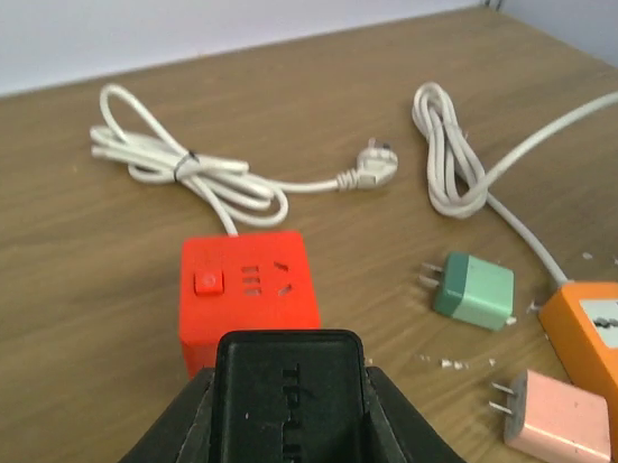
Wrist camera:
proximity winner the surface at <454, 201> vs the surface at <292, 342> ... The surface at <292, 342>.
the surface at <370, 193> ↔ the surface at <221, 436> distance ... 32.9 centimeters.
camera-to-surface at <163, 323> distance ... 27.8 centimeters.
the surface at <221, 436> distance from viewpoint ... 6.8 centimeters.
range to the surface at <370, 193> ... 38.4 centimeters.
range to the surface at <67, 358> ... 25.5 centimeters.
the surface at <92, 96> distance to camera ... 44.9 centimeters.
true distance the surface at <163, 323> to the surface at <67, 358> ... 5.8 centimeters.
